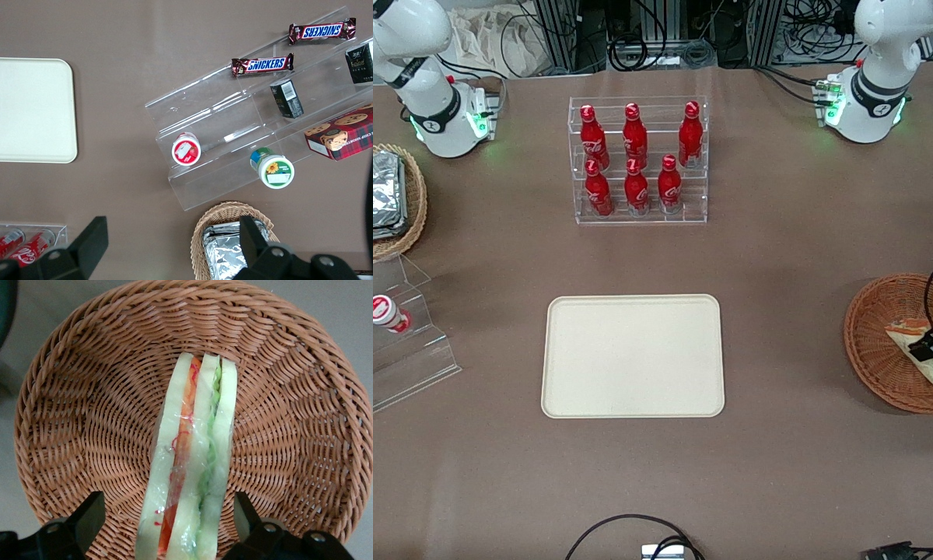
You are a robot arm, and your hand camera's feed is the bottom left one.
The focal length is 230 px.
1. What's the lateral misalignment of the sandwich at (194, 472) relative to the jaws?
1.6 cm right
